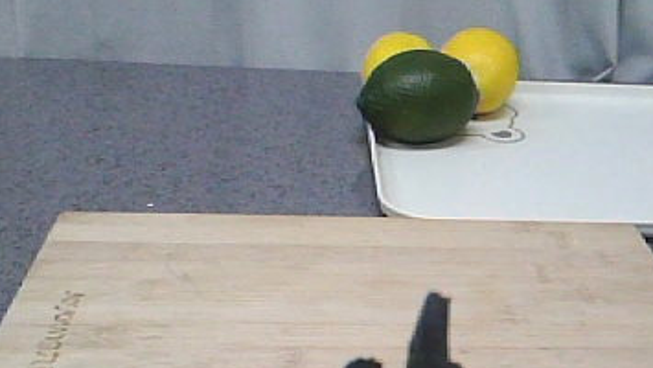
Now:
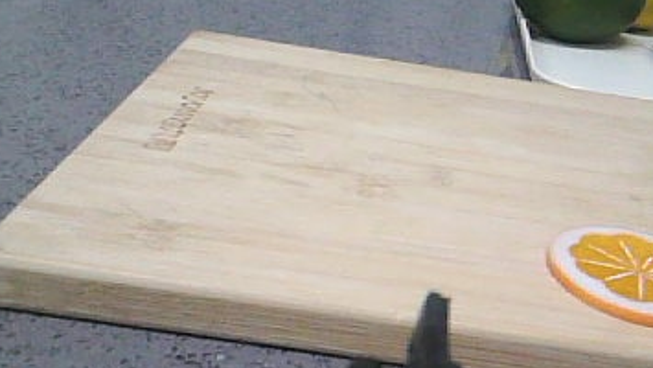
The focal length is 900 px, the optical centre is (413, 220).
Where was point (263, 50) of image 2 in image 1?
[128, 226]
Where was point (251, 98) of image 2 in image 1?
[119, 294]
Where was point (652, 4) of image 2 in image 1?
[486, 97]
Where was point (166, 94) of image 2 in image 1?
[39, 307]
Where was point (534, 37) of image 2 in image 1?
[383, 145]
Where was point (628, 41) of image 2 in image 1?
[468, 132]
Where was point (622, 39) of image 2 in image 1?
[463, 132]
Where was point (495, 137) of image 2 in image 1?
[343, 298]
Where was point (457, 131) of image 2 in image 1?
[308, 298]
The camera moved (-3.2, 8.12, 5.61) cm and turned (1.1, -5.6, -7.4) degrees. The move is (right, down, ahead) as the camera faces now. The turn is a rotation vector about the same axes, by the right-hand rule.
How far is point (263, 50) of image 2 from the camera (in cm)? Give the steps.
Match in image 1: (128, 226)
Lens distortion: small
Without the rotation = (128, 226) rotated by (-1.1, 5.6, 7.4) degrees = (222, 213)
Shift in y = 213 - 50 = 163 px
Pixels from centre = 213 - 220 = -7 px
Depth = (focal length * move down - pixels from centre * move ahead) / shift = (900 * 8.12 - (-7) * 5.61) / 163 = (7308 - (-39.27)) / 163 = 7347.27 / 163 = 45.1 cm
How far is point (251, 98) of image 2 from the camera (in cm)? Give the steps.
Match in image 1: (119, 294)
Lens distortion: small
Without the rotation = (119, 294) rotated by (-1.1, 5.6, 7.4) degrees = (205, 277)
Shift in y = 277 - 98 = 179 px
Pixels from centre = 277 - 220 = 57 px
Depth = (focal length * move down - pixels from centre * move ahead) / shift = (900 * 8.12 - 57 * 5.61) / 179 = (7308 - 319.77) / 179 = 6988.23 / 179 = 39.0 cm
